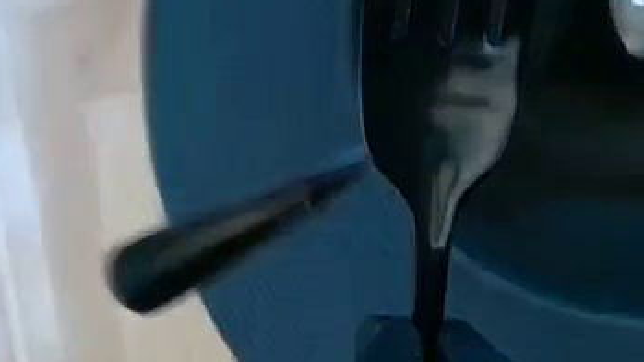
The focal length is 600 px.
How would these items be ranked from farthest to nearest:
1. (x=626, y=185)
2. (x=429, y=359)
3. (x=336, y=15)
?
(x=336, y=15) → (x=626, y=185) → (x=429, y=359)

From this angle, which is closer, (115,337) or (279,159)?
(279,159)

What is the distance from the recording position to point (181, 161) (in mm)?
289

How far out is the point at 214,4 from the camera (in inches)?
10.65

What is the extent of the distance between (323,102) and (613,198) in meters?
0.118

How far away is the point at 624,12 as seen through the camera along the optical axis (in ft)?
0.626

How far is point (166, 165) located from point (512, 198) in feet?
0.538

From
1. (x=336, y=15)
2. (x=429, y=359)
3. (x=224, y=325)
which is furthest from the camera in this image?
(x=224, y=325)

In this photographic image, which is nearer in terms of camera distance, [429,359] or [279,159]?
[429,359]

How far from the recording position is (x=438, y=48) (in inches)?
3.92

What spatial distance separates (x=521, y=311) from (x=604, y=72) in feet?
0.293

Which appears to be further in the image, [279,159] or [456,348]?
[279,159]

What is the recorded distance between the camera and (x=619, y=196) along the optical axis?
19.9 cm

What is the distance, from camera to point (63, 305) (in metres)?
0.347

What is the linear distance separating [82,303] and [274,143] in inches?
6.36

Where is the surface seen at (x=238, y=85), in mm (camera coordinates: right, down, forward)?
(-35, -40, 268)

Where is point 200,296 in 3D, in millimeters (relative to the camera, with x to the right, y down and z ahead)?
(-59, 57, 294)

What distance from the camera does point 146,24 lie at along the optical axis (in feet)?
0.956

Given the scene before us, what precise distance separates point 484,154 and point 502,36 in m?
0.019

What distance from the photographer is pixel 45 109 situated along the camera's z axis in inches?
13.22

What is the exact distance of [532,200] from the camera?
8.31 inches

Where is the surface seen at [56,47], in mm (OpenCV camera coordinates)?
(-136, -68, 326)

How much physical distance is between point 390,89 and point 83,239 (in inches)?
10.83
